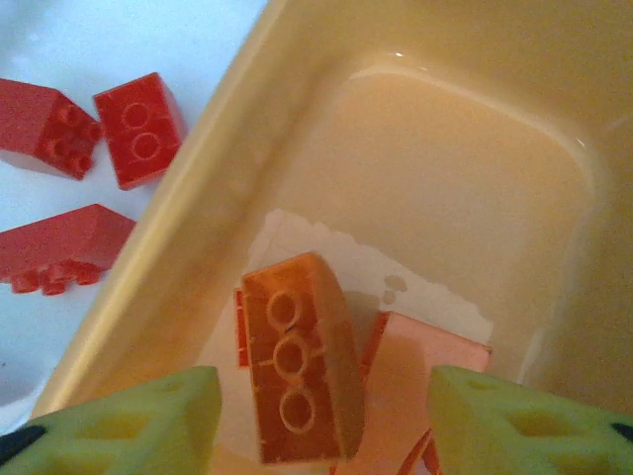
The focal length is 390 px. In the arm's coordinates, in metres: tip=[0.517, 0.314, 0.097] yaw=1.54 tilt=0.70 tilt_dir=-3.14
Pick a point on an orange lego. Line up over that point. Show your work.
Orange lego: pixel (406, 346)
Spot straight below the gripper: (329, 363)
Error right in the picture ≈ 0.028 m
Error up in the picture ≈ 0.008 m
Picture right, in the arm's axes = (cos(yaw), sin(yaw)) = (cos(1.54), sin(1.54)) = (0.031, 1.000)
Picture up, in the arm's axes = (-sin(yaw), cos(yaw)) = (-1.000, 0.031)
Move = error right × picture right + error up × picture up = 0.028 × (0.031, 1.000) + 0.008 × (-1.000, 0.031) = (-0.007, 0.028) m
Goal = tip + move = (0.517, 0.314) + (-0.007, 0.028) = (0.510, 0.342) m
Distance to move = √((-0.007)² + 0.028²) = 0.029 m
Already lined up (within 0.02 m)? 0.029 ≥ 0.02, so no
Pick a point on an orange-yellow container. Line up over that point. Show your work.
Orange-yellow container: pixel (449, 139)
Spot straight below the gripper: (329, 363)
Error right in the picture ≈ 0.059 m
Error up in the picture ≈ 0.102 m
Picture right, in the arm's axes = (cos(yaw), sin(yaw)) = (cos(1.54), sin(1.54)) = (0.031, 1.000)
Picture up, in the arm's axes = (-sin(yaw), cos(yaw)) = (-1.000, 0.031)
Move = error right × picture right + error up × picture up = 0.059 × (0.031, 1.000) + 0.102 × (-1.000, 0.031) = (-0.100, 0.062) m
Goal = tip + move = (0.517, 0.314) + (-0.100, 0.062) = (0.417, 0.376) m
Distance to move = √((-0.100)² + 0.062²) = 0.118 m
Already lined up (within 0.02 m)? 0.118 ≥ 0.02, so no
